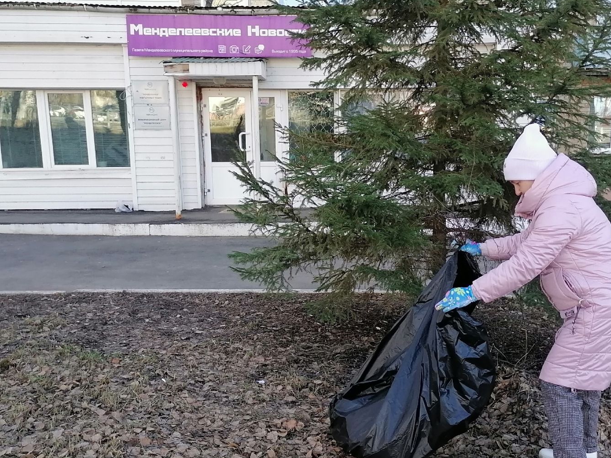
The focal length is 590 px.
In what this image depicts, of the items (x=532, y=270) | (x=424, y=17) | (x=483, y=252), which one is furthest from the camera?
(x=424, y=17)

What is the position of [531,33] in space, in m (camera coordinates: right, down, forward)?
(1.56, -1.35, 4.01)

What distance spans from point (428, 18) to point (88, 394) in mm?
3443

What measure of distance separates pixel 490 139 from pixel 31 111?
453 inches

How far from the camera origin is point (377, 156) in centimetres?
405

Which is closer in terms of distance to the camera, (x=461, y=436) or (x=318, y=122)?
(x=461, y=436)

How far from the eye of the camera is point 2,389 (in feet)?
12.9

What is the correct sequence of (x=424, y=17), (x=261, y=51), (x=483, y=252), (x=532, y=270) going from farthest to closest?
(x=261, y=51)
(x=424, y=17)
(x=483, y=252)
(x=532, y=270)

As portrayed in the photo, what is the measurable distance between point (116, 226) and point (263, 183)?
23.8 ft

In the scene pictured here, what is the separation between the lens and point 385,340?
297 cm

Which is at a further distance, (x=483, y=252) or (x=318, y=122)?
(x=318, y=122)

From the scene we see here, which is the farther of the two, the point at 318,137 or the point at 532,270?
the point at 318,137

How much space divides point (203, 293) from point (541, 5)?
4.41 metres

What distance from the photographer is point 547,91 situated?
3.63m

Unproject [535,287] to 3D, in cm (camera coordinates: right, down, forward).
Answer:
(161, 41, 401)

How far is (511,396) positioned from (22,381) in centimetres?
323

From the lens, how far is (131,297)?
6.41 metres

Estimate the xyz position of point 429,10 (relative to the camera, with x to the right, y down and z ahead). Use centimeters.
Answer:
(85, -150, 405)

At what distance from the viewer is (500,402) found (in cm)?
360

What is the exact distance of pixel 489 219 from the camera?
4254 millimetres

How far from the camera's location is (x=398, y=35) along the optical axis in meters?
4.40

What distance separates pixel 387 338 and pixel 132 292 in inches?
172

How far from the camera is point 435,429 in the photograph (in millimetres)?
2666
